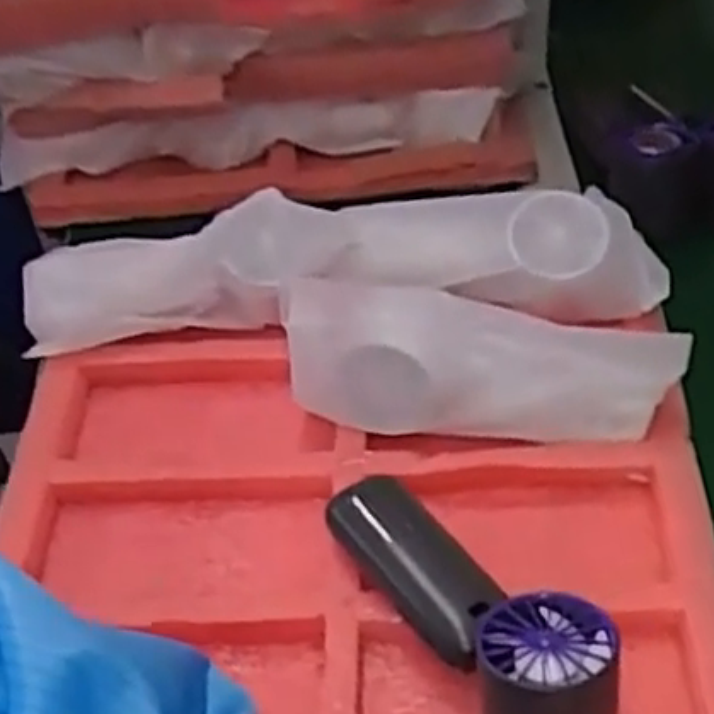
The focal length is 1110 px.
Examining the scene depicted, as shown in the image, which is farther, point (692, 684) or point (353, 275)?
point (353, 275)

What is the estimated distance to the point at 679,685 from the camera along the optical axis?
17.81 inches

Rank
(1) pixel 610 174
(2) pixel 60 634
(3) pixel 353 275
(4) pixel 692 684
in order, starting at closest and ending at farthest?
(2) pixel 60 634 < (4) pixel 692 684 < (3) pixel 353 275 < (1) pixel 610 174

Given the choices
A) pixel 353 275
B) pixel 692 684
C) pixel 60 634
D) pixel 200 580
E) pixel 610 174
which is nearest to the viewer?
pixel 60 634

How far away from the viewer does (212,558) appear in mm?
533

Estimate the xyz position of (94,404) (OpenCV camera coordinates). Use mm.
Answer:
(-140, 26, 599)

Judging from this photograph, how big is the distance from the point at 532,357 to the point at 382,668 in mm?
161

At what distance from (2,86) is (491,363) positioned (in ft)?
1.239

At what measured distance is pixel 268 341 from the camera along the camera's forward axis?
1.968 feet

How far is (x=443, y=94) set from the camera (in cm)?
73.8

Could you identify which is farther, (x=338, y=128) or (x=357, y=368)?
(x=338, y=128)

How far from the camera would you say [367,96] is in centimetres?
73.2

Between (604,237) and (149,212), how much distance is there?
0.299 metres

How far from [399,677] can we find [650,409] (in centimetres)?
17.4

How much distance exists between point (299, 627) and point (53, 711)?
0.176 metres

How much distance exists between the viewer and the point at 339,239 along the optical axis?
602 millimetres

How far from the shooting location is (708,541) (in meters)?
0.490

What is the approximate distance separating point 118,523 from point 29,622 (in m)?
0.216

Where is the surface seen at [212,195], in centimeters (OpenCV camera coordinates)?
(-9.3, -10.4, 72.1)

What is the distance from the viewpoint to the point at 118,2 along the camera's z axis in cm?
64.0

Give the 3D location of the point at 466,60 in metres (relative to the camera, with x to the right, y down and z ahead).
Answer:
(0.071, -0.192, 0.725)

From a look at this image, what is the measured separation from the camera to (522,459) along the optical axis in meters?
0.534

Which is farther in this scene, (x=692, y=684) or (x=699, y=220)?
(x=699, y=220)
